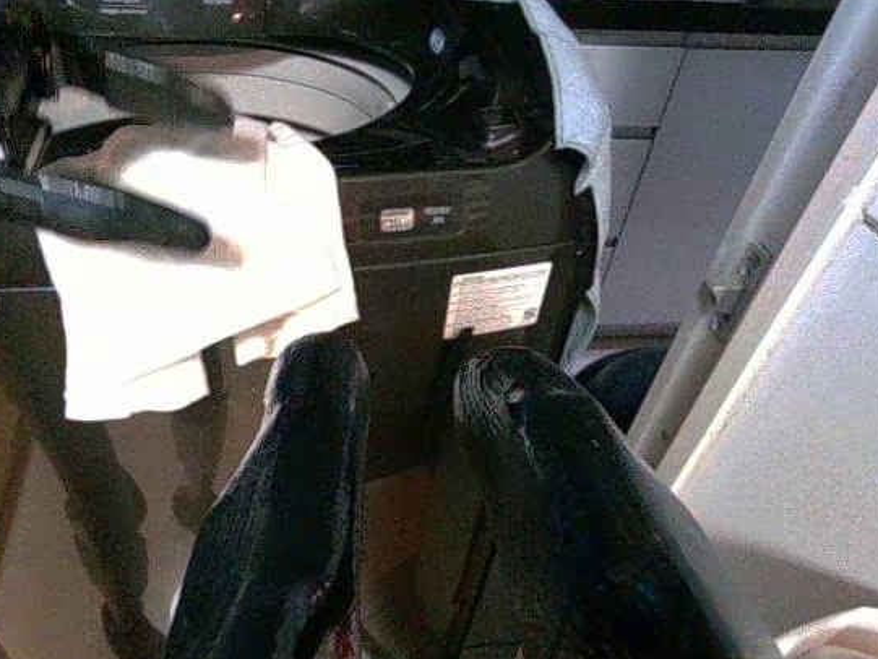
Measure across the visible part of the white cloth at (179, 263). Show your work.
True size ~ 14.8 cm
Endpoints: (54, 283), (343, 239)
Apparent size = sqrt((343 - 54)**2 + (283 - 239)**2) = 292 px
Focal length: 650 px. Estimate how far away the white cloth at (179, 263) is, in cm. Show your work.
Depth = focal length * true size / apparent size = 650 * 14.8 / 292 = 32.9 cm
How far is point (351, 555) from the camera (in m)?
0.062
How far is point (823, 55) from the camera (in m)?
0.292
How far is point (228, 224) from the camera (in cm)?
32.4
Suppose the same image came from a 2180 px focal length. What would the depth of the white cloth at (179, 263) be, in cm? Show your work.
Depth = focal length * true size / apparent size = 2180 * 14.8 / 292 = 110.5 cm
